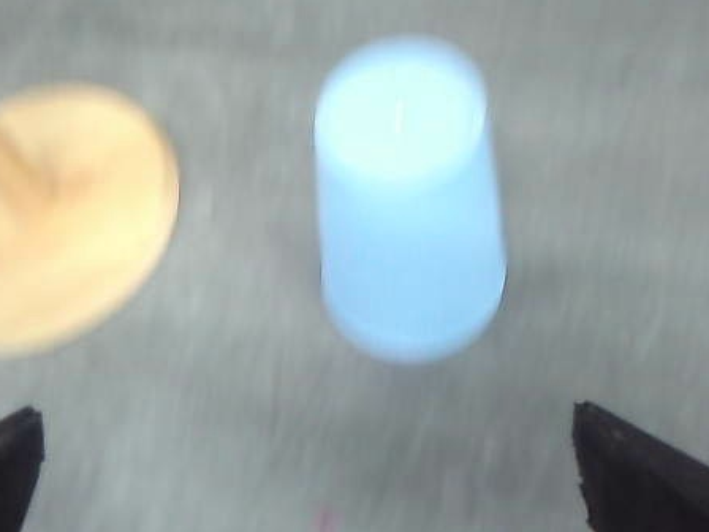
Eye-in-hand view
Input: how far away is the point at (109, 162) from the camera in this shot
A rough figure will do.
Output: Approximately 37 centimetres
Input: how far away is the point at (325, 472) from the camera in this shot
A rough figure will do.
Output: Approximately 29 centimetres
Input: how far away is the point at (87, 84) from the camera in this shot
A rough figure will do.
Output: Approximately 42 centimetres
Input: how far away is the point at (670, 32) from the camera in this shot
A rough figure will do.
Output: Approximately 39 centimetres
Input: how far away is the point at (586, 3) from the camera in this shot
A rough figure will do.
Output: Approximately 40 centimetres
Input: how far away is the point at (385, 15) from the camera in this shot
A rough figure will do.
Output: Approximately 42 centimetres
